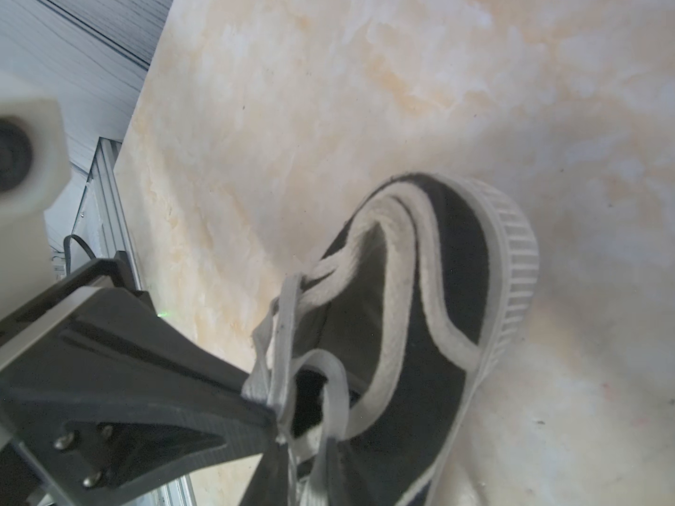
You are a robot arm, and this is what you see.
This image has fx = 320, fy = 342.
Operator: Can you tell me whether the spot at pixel (418, 359) or the spot at pixel (596, 231) is closer to the camera? Answer in JSON.
Robot: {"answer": "spot at pixel (418, 359)"}
Operator: Can you tell me whether the spot at pixel (249, 37) or the spot at pixel (66, 291) is closer to the camera? Answer in JSON.
Robot: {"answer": "spot at pixel (66, 291)"}
Operator: Can you tell me whether the spot at pixel (149, 86) or the spot at pixel (257, 71) is closer to the camera? Answer in JSON.
Robot: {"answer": "spot at pixel (257, 71)"}
Operator: Range to the spot at pixel (257, 66)? In metres, please. Answer in JSON.
Robot: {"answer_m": 0.256}
